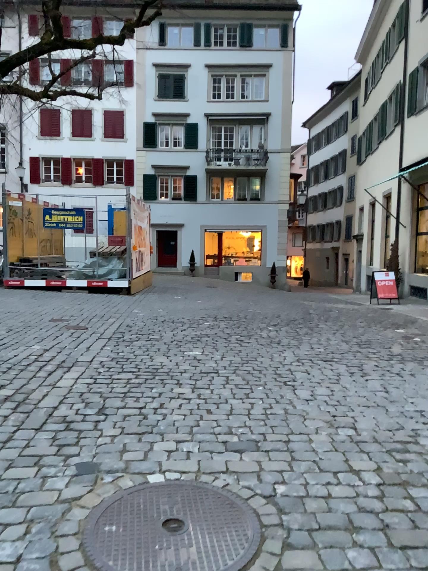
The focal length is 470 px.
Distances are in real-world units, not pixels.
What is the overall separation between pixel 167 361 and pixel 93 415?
1.63m

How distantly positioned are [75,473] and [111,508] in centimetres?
42

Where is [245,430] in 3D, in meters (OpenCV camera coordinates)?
(0.21, 1.01, 3.14)

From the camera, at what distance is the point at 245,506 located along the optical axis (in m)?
2.20

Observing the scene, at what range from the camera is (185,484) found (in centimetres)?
240

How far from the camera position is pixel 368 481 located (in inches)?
98.0

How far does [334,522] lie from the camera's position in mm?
2111

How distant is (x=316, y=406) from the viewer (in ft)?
12.1

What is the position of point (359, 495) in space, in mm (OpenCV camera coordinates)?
(725, 1072, 2348)

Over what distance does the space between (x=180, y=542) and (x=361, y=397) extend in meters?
2.42

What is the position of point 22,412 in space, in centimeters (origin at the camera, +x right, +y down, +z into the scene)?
(-136, 95, 337)

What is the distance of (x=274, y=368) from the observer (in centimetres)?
482

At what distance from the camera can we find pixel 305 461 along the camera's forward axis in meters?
2.70

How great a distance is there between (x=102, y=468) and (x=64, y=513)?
426mm

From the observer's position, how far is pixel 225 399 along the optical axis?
3807 millimetres

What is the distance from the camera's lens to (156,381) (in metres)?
4.24
